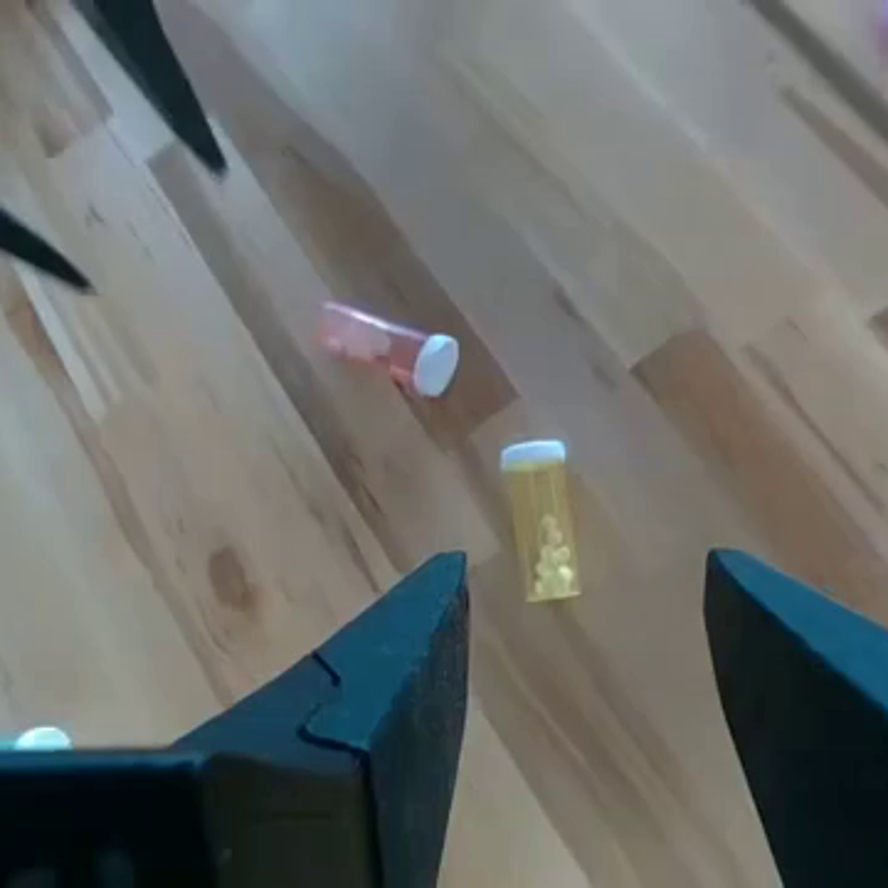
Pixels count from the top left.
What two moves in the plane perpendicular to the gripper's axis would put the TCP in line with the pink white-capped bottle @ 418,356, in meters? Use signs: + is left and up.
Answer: (0.059, -0.033)
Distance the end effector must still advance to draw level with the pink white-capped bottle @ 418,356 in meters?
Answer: 0.251
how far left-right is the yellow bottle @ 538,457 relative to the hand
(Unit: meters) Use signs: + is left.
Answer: 0.005
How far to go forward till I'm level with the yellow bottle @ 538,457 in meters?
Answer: 0.218
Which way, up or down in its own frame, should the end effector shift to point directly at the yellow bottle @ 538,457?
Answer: down
